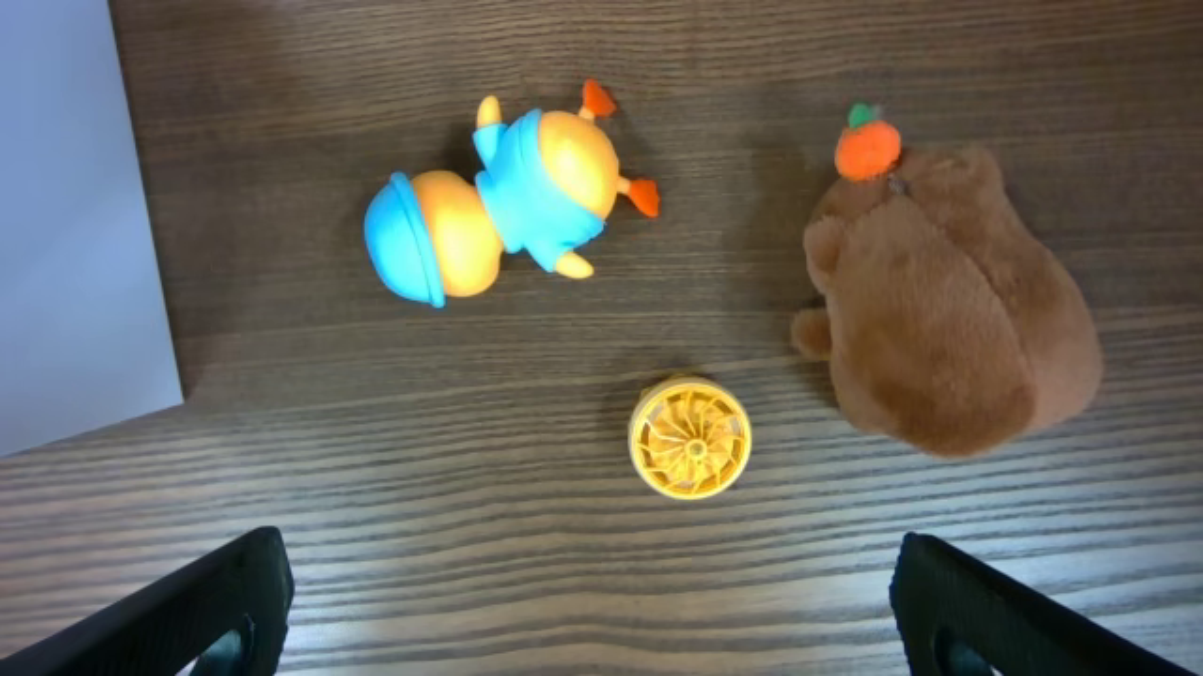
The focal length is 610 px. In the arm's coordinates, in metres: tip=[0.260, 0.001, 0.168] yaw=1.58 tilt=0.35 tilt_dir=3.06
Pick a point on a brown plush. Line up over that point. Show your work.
Brown plush: pixel (959, 312)
Going straight down, the gripper lands at: (585, 380)
Gap right in the picture ≈ 0.114 m
Gap up in the picture ≈ 0.035 m
Picture right, in the arm's axes = (cos(yaw), sin(yaw)) = (cos(1.58), sin(1.58)) = (-0.009, 1.000)
Picture up, in the arm's axes = (-sin(yaw), cos(yaw)) = (-1.000, -0.009)
Move = gap right × picture right + gap up × picture up = 0.114 × (-0.009, 1.000) + 0.035 × (-1.000, -0.009) = (-0.036, 0.114) m
New position = tip + move = (0.260, 0.001) + (-0.036, 0.114) = (0.224, 0.115) m
Length of the move = √((-0.036)² + 0.114²) = 0.120 m
Lined up already (within 0.02 m)? 0.120 ≥ 0.02, so no
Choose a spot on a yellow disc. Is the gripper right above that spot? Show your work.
Yellow disc: pixel (688, 438)
Going straight down, the gripper lands at: (585, 380)
Gap right in the picture ≈ 0.042 m
Gap up in the picture ≈ -0.020 m
Picture right, in the arm's axes = (cos(yaw), sin(yaw)) = (cos(1.58), sin(1.58)) = (-0.009, 1.000)
Picture up, in the arm's axes = (-sin(yaw), cos(yaw)) = (-1.000, -0.009)
Move = gap right × picture right + gap up × picture up = 0.042 × (-0.009, 1.000) + (-0.020) × (-1.000, -0.009) = (0.020, 0.042) m
New position = tip + move = (0.260, 0.001) + (0.020, 0.042) = (0.280, 0.043) m
Length of the move = √(0.020² + 0.042²) = 0.047 m
Lined up (within 0.02 m)? 0.047 ≥ 0.02, so no
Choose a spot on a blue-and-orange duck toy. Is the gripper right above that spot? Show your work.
Blue-and-orange duck toy: pixel (495, 199)
Going straight down, the gripper lands at: (585, 380)
Gap right in the picture ≈ -0.035 m
Gap up in the picture ≈ 0.074 m
Picture right, in the arm's axes = (cos(yaw), sin(yaw)) = (cos(1.58), sin(1.58)) = (-0.009, 1.000)
Picture up, in the arm's axes = (-sin(yaw), cos(yaw)) = (-1.000, -0.009)
Move = gap right × picture right + gap up × picture up = -0.035 × (-0.009, 1.000) + 0.074 × (-1.000, -0.009) = (-0.074, -0.036) m
New position = tip + move = (0.260, 0.001) + (-0.074, -0.036) = (0.186, -0.035) m
Length of the move = √((-0.074)² + (-0.036)²) = 0.082 m
Lined up (within 0.02 m)? 0.082 ≥ 0.02, so no
